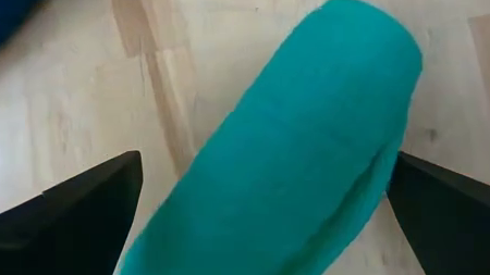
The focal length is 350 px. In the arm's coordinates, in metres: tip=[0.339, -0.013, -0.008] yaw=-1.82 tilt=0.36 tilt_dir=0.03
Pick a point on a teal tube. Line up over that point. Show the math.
Teal tube: at (284, 164)
Going straight down, the gripper lands at: (265, 163)
Offset right in the picture ~ 0.006 m
Offset up in the picture ~ 0.002 m
Picture right, in the arm's axes = (cos(yaw), sin(yaw)) = (cos(-1.82), sin(-1.82)) = (-0.247, -0.969)
Picture up, in the arm's axes = (-sin(yaw), cos(yaw)) = (0.969, -0.247)
Move = offset right * picture right + offset up * picture up = 0.006 * (-0.247, -0.969) + 0.002 * (0.969, -0.247) = (0.000, -0.006) m
New position = tip + move = (0.339, -0.013) + (0.000, -0.006) = (0.339, -0.019) m
Length of the move = sqrt(0.000**2 + (-0.006)**2) = 0.006 m
Lined up before moving (within 0.02 m)? 0.006 < 0.02, so yes
